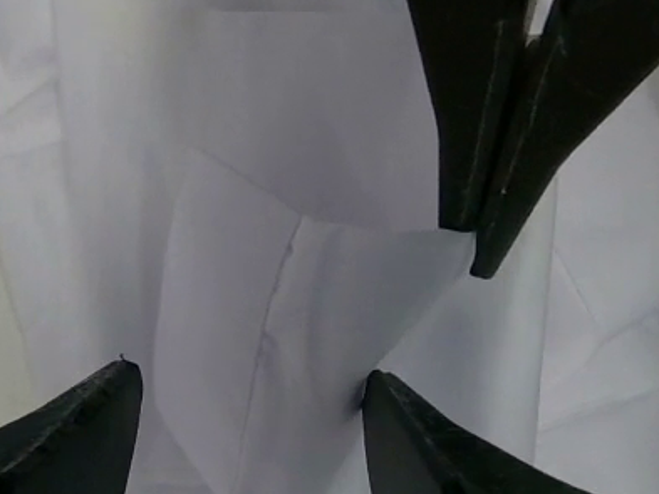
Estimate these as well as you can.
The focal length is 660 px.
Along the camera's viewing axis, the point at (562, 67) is 0.09 m out.
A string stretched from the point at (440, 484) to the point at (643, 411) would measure 0.18 m.
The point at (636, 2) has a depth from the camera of 0.08 m.
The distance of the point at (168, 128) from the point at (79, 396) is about 0.12 m.
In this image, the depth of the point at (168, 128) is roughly 0.22 m.
